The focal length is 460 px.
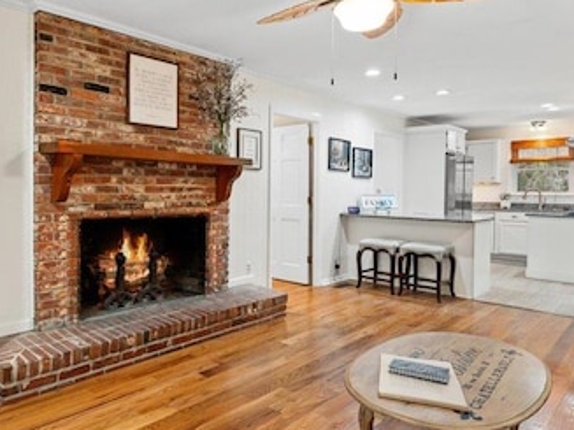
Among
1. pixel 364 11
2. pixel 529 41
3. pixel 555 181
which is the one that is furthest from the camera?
pixel 555 181

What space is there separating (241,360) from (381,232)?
3.36 m

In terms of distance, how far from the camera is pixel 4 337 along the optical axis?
2.90m

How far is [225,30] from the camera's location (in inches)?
141

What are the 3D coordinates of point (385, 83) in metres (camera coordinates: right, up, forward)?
(1.08, 1.54, 5.53)

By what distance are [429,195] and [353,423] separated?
584 cm

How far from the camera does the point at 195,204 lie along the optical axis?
4212mm

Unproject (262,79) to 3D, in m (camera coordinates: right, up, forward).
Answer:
(-0.31, 1.50, 5.05)

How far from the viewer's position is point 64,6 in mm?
2935

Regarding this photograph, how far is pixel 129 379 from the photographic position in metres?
2.91

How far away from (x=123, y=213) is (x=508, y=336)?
3.43 meters

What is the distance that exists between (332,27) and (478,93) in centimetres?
329

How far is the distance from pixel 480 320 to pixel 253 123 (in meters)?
2.96

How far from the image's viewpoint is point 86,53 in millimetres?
3194

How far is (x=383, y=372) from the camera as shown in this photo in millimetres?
2131

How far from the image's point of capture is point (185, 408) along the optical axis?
8.58 ft

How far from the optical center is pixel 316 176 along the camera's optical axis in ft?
19.6

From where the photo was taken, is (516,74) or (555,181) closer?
(516,74)

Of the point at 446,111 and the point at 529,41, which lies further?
the point at 446,111

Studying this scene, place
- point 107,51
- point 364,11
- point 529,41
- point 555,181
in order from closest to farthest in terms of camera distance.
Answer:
point 364,11 < point 107,51 < point 529,41 < point 555,181

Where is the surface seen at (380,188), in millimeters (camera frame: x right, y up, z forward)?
(1373, 435, 7541)

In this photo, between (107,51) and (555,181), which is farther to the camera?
(555,181)

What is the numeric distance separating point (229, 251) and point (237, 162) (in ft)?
3.37
